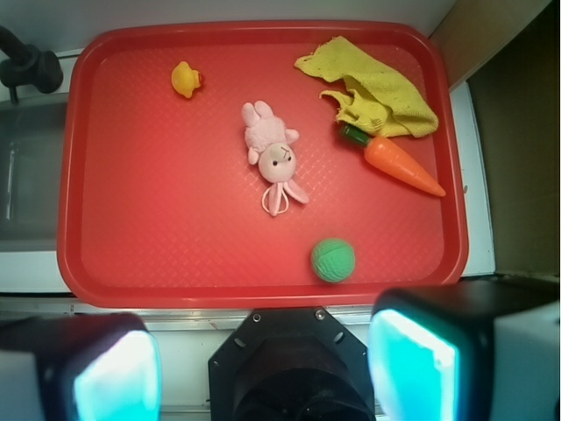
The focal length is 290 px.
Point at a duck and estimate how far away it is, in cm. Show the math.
Location: (185, 79)
Opposite edges: (173, 69), (195, 88)
Size in the image = sqrt((195 - 173)^2 + (88 - 69)^2) = 29 px
Actual size: about 3.1 cm
Depth = focal length * actual size / size in the image = 290 * 3.1 / 29 = 31.0 cm
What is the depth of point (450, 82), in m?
0.295
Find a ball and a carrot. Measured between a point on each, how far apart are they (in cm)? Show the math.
Ball: pixel (333, 260), depth: about 26.0 cm
Carrot: pixel (399, 161), depth: about 27.6 cm
Offset in the image plane: about 11.4 cm
Depth offset = 27.6 - 26.0 = 1.6 cm
Distance = sqrt(offset in the image plane^2 + depth offset^2) = sqrt(11.4^2 + 1.6^2) = 11.5 cm
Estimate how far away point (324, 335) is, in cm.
27.1
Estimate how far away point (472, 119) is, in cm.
31.5
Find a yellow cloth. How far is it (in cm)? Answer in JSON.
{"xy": [372, 88], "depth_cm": 28.5}
